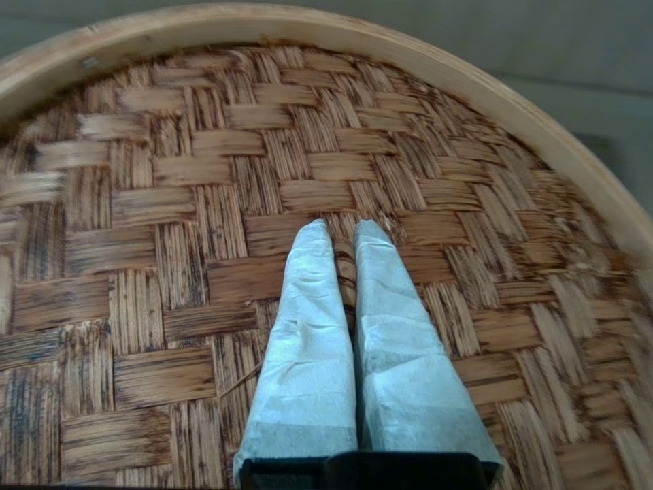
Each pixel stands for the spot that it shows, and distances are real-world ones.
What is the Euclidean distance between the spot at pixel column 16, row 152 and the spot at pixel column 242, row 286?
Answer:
Measured point to point, the spot at pixel column 16, row 152 and the spot at pixel column 242, row 286 are 3.6 inches apart.
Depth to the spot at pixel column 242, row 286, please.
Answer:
From where the picture was taken, the spot at pixel column 242, row 286 is about 5.4 inches away.
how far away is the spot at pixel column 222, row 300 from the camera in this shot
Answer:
From the lens, the spot at pixel column 222, row 300 is about 5.3 inches away.
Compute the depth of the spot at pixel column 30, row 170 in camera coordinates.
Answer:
The range from the camera to the spot at pixel column 30, row 170 is 5.6 inches.
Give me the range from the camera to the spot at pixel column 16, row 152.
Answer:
In this image, the depth of the spot at pixel column 16, row 152 is roughly 5.6 inches.
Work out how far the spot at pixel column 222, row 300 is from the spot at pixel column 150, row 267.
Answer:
A straight line from the spot at pixel column 222, row 300 to the spot at pixel column 150, row 267 would be 1.0 inches long.
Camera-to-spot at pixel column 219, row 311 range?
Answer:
From the viewpoint of this photo, the spot at pixel column 219, row 311 is 5.2 inches away.
